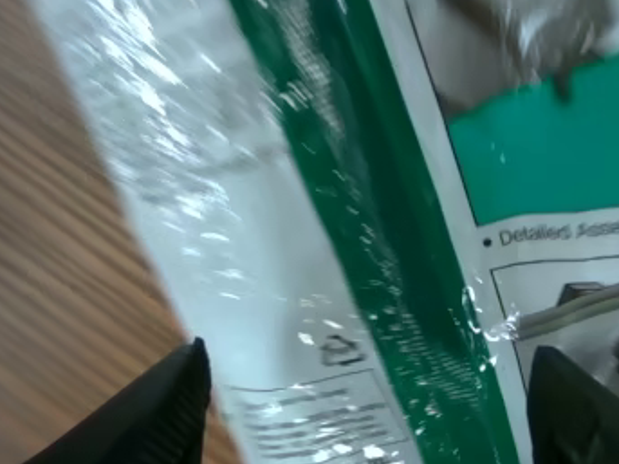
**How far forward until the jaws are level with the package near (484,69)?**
roughly 25 mm

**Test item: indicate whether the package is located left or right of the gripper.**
right

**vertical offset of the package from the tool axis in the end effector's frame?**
44 mm up

